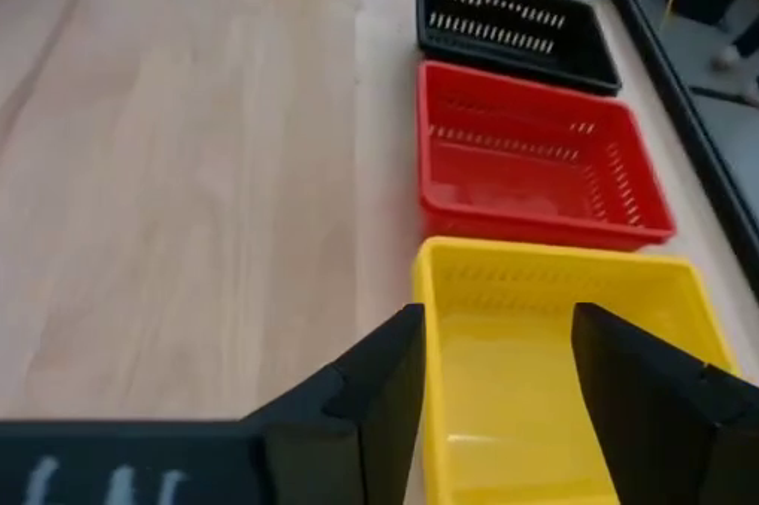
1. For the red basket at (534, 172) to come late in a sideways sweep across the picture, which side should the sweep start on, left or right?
left
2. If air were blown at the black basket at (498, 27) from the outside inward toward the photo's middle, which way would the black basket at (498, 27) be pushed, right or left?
left
